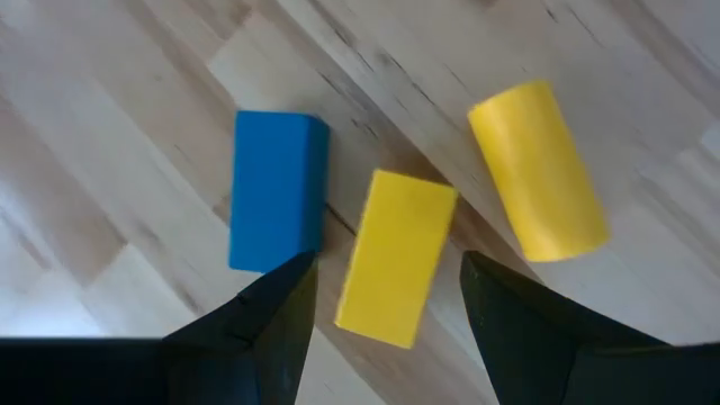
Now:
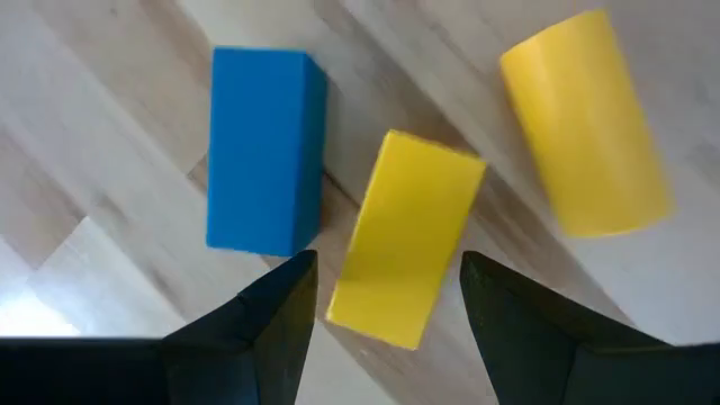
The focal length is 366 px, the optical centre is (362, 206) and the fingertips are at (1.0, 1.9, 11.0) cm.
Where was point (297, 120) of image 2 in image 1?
[302, 168]
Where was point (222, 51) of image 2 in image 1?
[244, 113]
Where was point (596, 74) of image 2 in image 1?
[541, 130]
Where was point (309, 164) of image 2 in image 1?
[313, 198]
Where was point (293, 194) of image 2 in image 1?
[298, 225]
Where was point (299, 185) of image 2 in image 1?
[304, 218]
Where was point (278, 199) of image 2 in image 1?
[286, 230]
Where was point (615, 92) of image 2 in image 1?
[558, 144]
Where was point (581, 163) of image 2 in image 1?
[532, 199]
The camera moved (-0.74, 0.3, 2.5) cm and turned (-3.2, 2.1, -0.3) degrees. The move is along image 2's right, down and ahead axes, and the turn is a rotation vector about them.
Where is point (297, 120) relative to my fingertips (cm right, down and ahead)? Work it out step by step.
In image 1: (302, 168)
Lens distortion: small
With the camera's turn undone = (302, 168) rotated by (3.2, -2.1, 0.3) degrees = (288, 147)
Disparity in y = 147 − 120 = 27 px
Pixels from centre = 147 − 206 = -59 px
Depth = (focal length × move down − pixels from centre × move ahead) / disparity = (366 × 0.3 − (-59) × 2.5) / 27 = (109.8 − (-147.5)) / 27 = 257.3 / 27 = 9.5 cm
Right of the camera = (x − centre x) × depth / focal length = (297 − 362) × 9.5 / 366 = -1.7 cm
Down from the camera = (y − centre y) × depth / focal length = (120 − 206) × 9.5 / 366 = -2.2 cm
Offset = (right, down, depth) − fingertips = (-1.7, -2.2, 9.5) − (1.0, 1.9, 11.0) = (-2.7, -4.1, -1.5) cm
Between the fingers? no
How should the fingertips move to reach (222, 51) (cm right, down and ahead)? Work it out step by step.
In image 1: (244, 113)
Lens distortion: small
With the camera's turn undone = (244, 113) rotated by (3.2, -2.1, 0.3) degrees = (228, 89)
Disparity in y = 89 − 51 = 38 px
Pixels from centre = 89 − 206 = -117 px
Depth = (focal length × move down − pixels from centre × move ahead) / disparity = (366 × 0.3 − (-117) × 2.5) / 38 = (109.8 − (-292.5)) / 38 = 402.3 / 38 = 10.6 cm
Right of the camera = (x − centre x) × depth / focal length = (222 − 362) × 10.6 / 366 = -4.1 cm
Down from the camera = (y − centre y) × depth / focal length = (51 − 206) × 10.6 / 366 = -4.5 cm
Offset = (right, down, depth) − fingertips = (-4.1, -4.5, 10.6) − (1.0, 1.9, 11.0) = (-5.1, -6.4, -0.4) cm
Between the fingers? no
